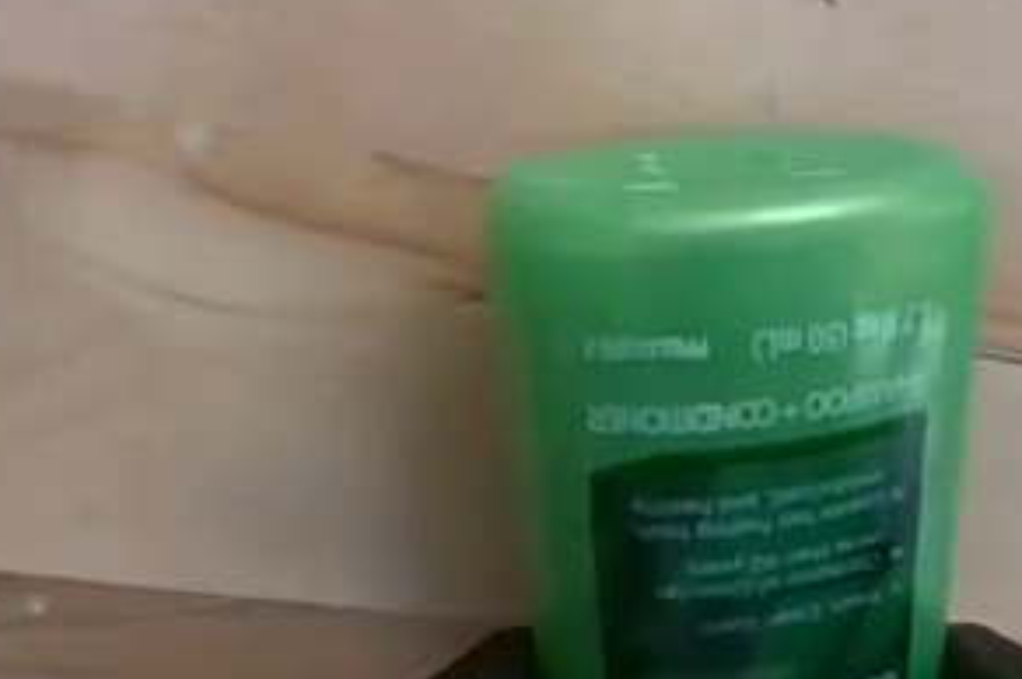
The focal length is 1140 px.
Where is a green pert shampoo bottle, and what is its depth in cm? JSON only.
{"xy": [736, 267], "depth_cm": 7.7}
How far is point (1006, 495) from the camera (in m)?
0.125
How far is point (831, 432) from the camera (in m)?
0.083
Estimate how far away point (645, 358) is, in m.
0.080
